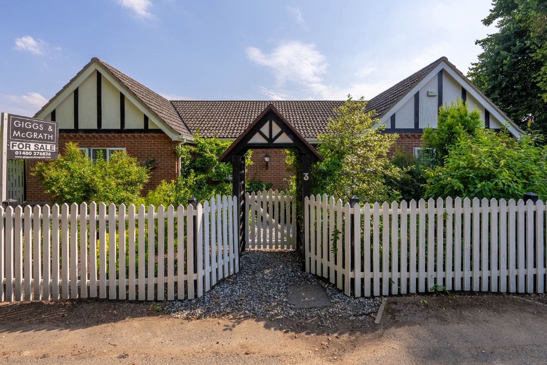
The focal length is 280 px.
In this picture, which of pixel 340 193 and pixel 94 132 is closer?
pixel 340 193

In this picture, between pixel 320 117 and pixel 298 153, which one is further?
pixel 320 117

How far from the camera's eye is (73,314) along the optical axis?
396 centimetres

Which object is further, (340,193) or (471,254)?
(340,193)

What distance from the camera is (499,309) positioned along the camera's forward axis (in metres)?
4.22

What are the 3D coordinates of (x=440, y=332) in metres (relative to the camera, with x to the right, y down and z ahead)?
(2.10, 1.88, 3.66)

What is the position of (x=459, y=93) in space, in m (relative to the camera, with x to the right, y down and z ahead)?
(8.21, -3.96, 12.13)

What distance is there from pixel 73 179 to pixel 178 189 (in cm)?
296

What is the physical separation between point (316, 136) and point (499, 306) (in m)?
9.96

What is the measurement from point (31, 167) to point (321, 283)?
526 inches

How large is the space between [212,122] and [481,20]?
24.2m

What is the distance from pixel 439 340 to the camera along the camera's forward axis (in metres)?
3.50

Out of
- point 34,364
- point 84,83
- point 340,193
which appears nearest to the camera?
point 34,364

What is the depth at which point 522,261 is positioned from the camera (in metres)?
4.72

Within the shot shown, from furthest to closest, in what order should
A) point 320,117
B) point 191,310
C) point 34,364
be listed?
point 320,117 → point 191,310 → point 34,364

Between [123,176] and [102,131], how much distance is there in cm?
424

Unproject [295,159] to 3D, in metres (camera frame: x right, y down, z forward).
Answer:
(0.52, -0.56, 6.49)

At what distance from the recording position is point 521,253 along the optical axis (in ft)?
15.4

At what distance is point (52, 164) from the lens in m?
9.26

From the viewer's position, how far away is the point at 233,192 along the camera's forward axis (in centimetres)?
609

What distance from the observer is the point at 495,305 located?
14.2 feet

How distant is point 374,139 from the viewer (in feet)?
21.8

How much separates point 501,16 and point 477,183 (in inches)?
995
